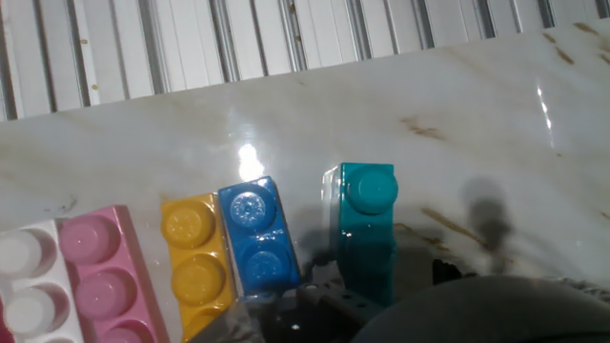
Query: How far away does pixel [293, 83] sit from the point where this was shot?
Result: About 0.288 m
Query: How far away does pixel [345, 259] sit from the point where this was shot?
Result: About 0.239 m
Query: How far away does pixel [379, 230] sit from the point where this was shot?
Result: About 0.239 m
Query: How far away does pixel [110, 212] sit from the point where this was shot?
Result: About 0.250 m
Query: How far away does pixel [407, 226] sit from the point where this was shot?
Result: About 0.286 m
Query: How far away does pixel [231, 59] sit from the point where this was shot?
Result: About 0.288 m
